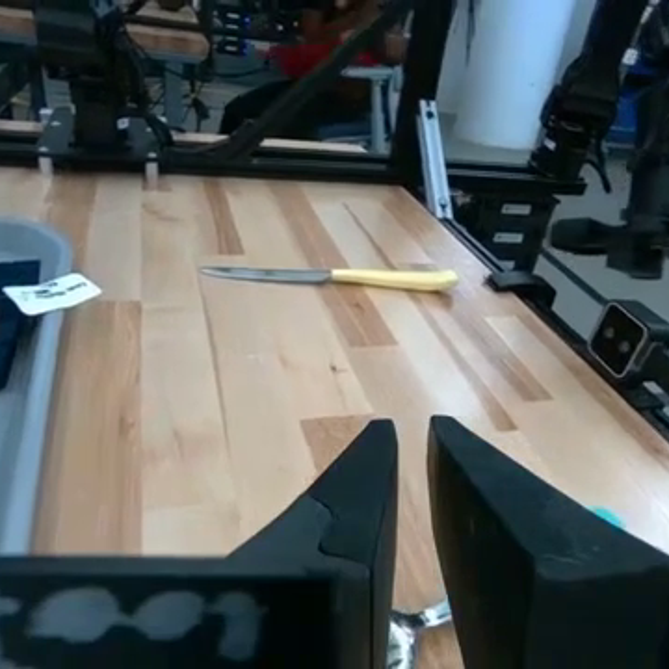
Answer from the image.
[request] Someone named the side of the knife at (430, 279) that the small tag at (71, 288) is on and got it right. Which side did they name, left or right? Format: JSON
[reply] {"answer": "left"}
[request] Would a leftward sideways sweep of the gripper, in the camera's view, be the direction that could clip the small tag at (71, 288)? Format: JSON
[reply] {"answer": "yes"}
